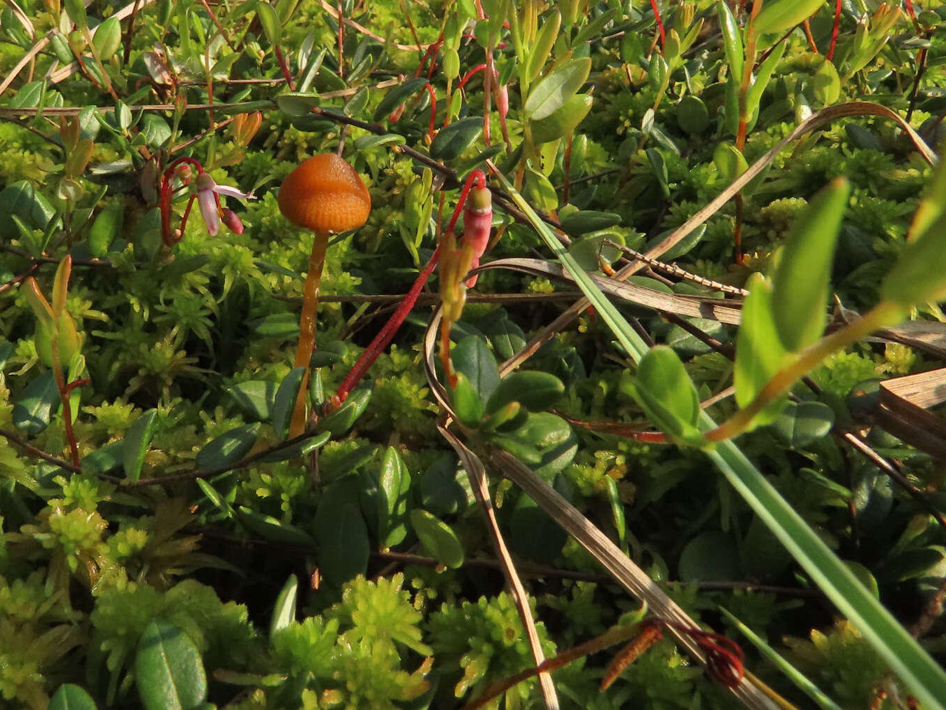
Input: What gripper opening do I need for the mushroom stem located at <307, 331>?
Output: 0.2 cm
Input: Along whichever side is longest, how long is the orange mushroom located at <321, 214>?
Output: 2.9 cm
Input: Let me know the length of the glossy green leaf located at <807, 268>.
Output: 1.0 cm
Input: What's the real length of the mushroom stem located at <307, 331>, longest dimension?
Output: 2.3 cm
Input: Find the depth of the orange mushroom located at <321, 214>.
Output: 10.0 cm
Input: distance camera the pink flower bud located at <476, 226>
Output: 9.4 cm
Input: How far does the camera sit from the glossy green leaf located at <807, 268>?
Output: 5.6 cm
